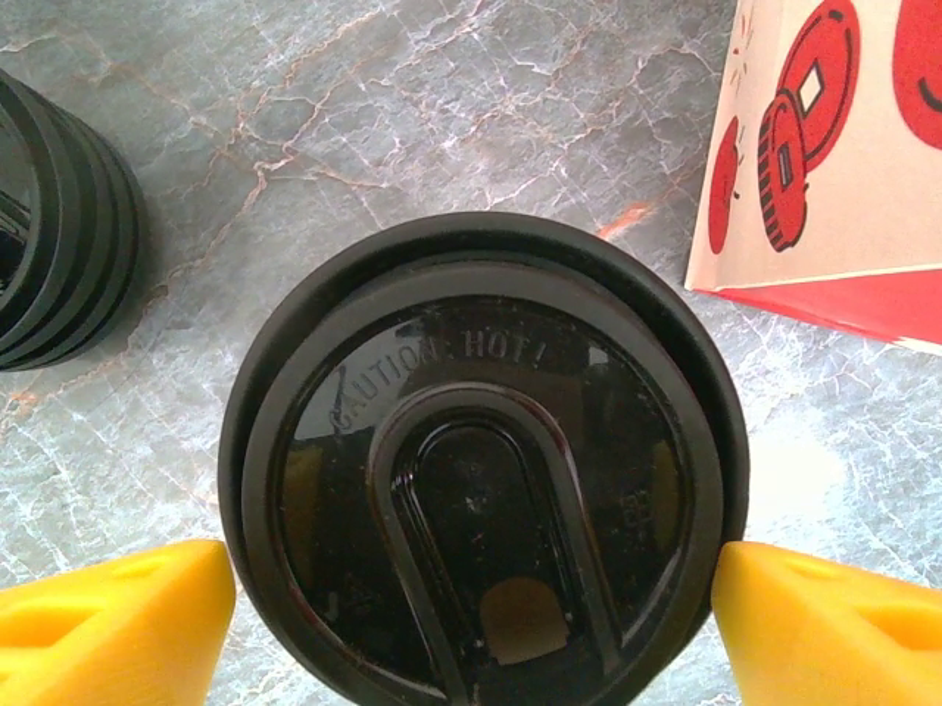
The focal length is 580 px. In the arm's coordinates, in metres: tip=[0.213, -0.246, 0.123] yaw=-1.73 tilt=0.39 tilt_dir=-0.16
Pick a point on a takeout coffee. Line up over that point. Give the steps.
Takeout coffee: pixel (486, 487)
Going straight down, the gripper lands at: (471, 568)
Offset right in the image ≈ 0.003 m
Offset up in the image ≈ 0.014 m
Image right, in the arm's axes = (cos(yaw), sin(yaw)) = (cos(-1.73), sin(-1.73)) = (-0.159, -0.987)
Image up, in the arm's axes = (-sin(yaw), cos(yaw)) = (0.987, -0.159)
Move = offset right × image right + offset up × image up = 0.003 × (-0.159, -0.987) + 0.014 × (0.987, -0.159) = (0.013, -0.005) m
New position = tip + move = (0.213, -0.246) + (0.013, -0.005) = (0.226, -0.251) m
Distance to move = √(0.013² + (-0.005)²) = 0.014 m
Lined up before the move (within 0.02 m)? 0.014 < 0.02, so yes
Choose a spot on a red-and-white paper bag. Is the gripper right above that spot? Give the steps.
Red-and-white paper bag: pixel (839, 133)
Going straight down, the gripper lands at: (471, 568)
Offset right in the image ≈ 0.073 m
Offset up in the image ≈ 0.076 m
Image right, in the arm's axes = (cos(yaw), sin(yaw)) = (cos(-1.73), sin(-1.73)) = (-0.159, -0.987)
Image up, in the arm's axes = (-sin(yaw), cos(yaw)) = (0.987, -0.159)
Move = offset right × image right + offset up × image up = 0.073 × (-0.159, -0.987) + 0.076 × (0.987, -0.159) = (0.063, -0.084) m
New position = tip + move = (0.213, -0.246) + (0.063, -0.084) = (0.276, -0.330) m
Distance to move = √(0.063² + (-0.084)²) = 0.105 m
Lined up (within 0.02 m)? 0.105 ≥ 0.02, so no
